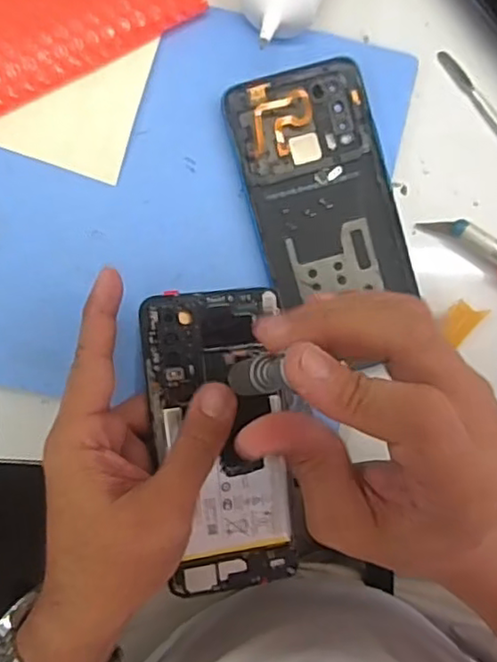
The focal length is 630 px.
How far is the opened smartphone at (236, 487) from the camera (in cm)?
32.6
